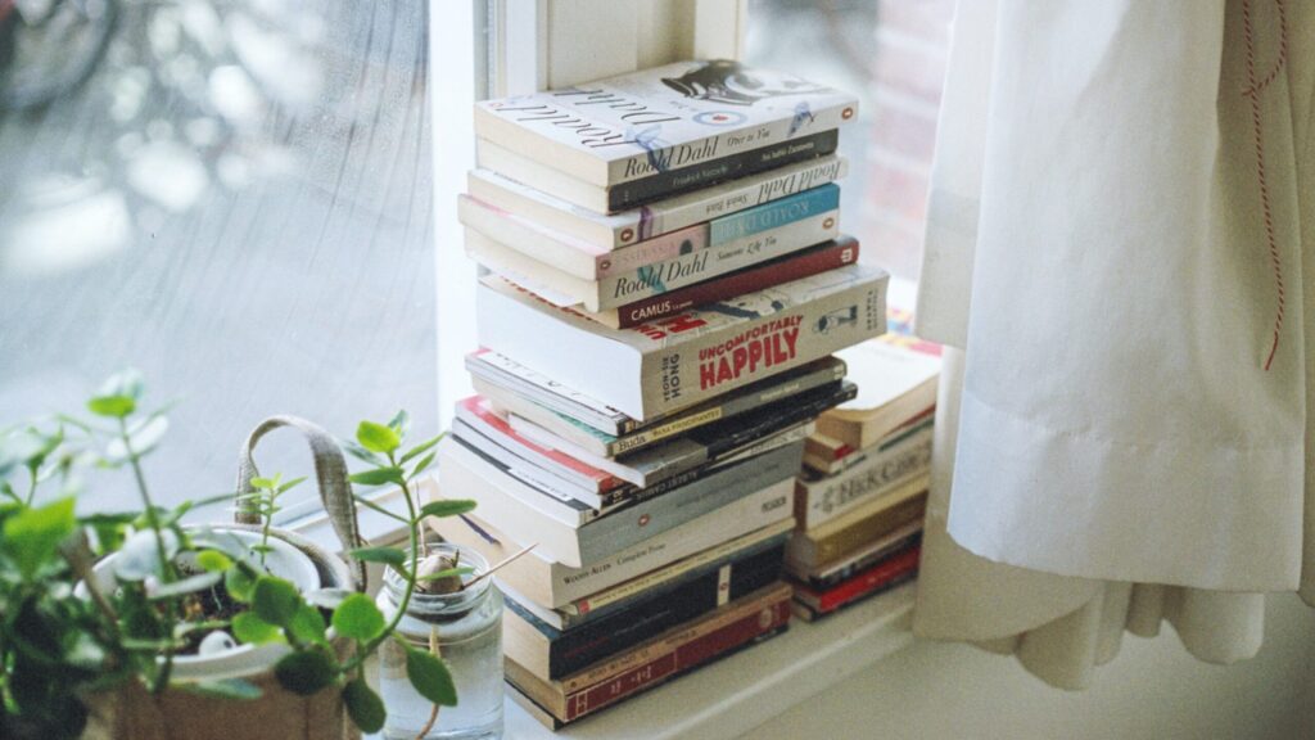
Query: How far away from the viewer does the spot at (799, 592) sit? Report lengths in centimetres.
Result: roughly 147.7cm
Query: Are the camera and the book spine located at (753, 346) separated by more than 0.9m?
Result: yes
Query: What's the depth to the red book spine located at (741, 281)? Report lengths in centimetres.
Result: roughly 131.7cm
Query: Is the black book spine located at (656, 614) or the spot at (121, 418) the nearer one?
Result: the spot at (121, 418)
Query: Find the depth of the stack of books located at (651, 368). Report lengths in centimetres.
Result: roughly 125.5cm
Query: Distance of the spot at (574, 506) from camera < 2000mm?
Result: yes
